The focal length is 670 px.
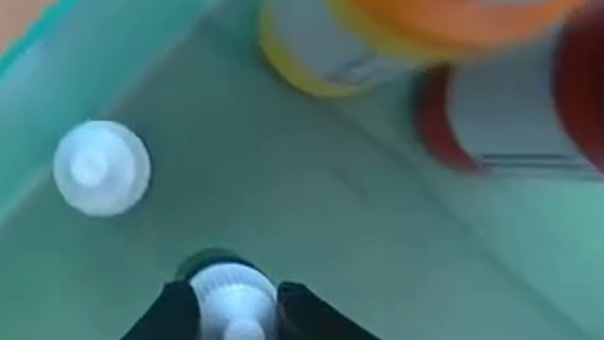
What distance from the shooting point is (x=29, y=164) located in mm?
147

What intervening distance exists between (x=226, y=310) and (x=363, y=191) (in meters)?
0.07

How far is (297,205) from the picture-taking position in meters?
0.16

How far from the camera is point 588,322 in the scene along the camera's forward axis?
0.573 feet

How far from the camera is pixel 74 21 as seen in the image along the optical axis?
14.9 centimetres

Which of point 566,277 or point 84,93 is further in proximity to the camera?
point 566,277

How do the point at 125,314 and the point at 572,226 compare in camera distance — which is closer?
the point at 125,314

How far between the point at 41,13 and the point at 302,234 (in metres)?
0.08

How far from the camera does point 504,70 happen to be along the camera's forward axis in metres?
0.12

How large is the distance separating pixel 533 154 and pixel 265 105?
6.2cm

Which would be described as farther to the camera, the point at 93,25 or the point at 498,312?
the point at 498,312

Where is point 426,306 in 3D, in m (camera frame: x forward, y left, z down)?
(0.166, -0.029, 0.033)

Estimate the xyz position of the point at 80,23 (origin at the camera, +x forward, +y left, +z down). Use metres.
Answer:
(0.149, 0.051, -0.034)

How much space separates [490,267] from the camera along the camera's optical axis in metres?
0.17

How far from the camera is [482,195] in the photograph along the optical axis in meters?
0.17

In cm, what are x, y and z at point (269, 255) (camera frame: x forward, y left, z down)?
(15.9, 0.8, 2.0)

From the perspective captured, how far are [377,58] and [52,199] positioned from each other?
0.08 metres

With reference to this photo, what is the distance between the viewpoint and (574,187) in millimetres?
173

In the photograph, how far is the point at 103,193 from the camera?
108 millimetres

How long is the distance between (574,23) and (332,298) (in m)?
0.08
